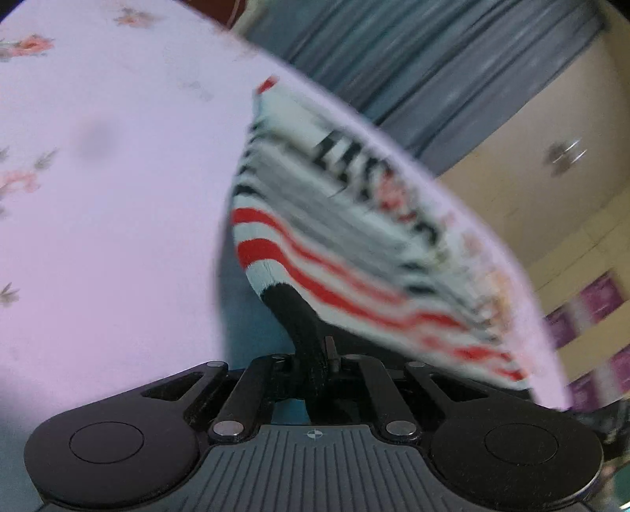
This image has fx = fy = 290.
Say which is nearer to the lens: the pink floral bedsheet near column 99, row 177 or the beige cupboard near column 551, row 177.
the pink floral bedsheet
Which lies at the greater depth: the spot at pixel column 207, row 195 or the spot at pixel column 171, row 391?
the spot at pixel column 207, row 195
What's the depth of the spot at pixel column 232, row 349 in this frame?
about 13.3 centimeters
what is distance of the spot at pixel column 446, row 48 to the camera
about 123.5 centimeters
